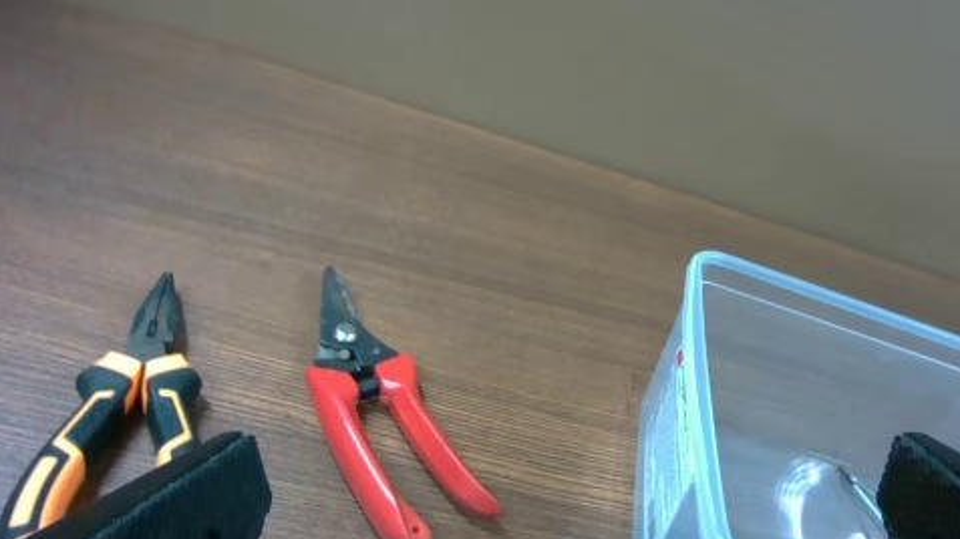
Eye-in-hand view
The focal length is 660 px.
**If the picture were rotated 90 degrees clockwise, would the red-handled pliers at (361, 371) appear above or below the yellow-handled pliers at (145, 373)?**
Below

**If the wrist camera were rolled a full turn about its viewing axis before the shot, which side of the yellow-handled pliers at (145, 373) would the red-handled pliers at (361, 371) appear on, right or left?**
Right

